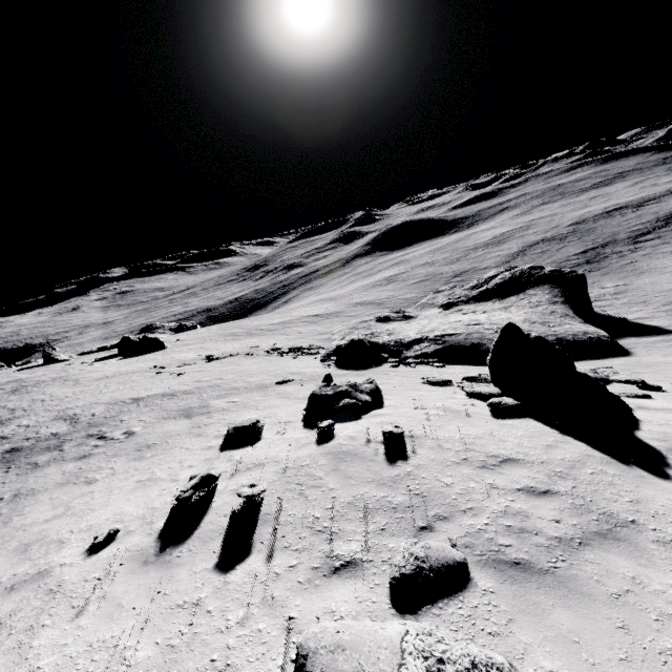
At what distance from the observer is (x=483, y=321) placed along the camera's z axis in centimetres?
2720

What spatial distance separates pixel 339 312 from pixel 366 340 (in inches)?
1240

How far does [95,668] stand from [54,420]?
2047 centimetres

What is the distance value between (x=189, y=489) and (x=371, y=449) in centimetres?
405

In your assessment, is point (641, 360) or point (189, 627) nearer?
point (189, 627)

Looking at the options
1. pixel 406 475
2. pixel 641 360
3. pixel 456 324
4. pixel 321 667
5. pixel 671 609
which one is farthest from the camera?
pixel 456 324

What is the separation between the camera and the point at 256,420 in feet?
36.0

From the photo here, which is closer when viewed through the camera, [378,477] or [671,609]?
[671,609]

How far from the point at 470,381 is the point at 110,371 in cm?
3261

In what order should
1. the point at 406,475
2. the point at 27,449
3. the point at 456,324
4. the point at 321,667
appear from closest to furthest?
the point at 321,667 < the point at 406,475 < the point at 27,449 < the point at 456,324

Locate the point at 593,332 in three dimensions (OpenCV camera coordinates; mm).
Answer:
(17477, -249, 22781)

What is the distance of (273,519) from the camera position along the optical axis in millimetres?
6281

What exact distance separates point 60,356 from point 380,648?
59.3 metres

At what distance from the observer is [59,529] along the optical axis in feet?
26.2

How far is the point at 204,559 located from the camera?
18.6 feet

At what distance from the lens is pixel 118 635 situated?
14.3 ft

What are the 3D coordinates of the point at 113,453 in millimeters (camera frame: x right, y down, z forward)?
(-8582, 4524, 12984)

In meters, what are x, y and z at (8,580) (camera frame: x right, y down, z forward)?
(-6.23, 4.65, 6.40)

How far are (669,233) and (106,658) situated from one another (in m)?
68.1

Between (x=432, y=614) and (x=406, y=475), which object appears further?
(x=406, y=475)

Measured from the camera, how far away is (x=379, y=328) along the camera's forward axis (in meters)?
36.5

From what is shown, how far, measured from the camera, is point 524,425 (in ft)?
29.6

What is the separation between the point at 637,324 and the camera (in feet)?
88.3
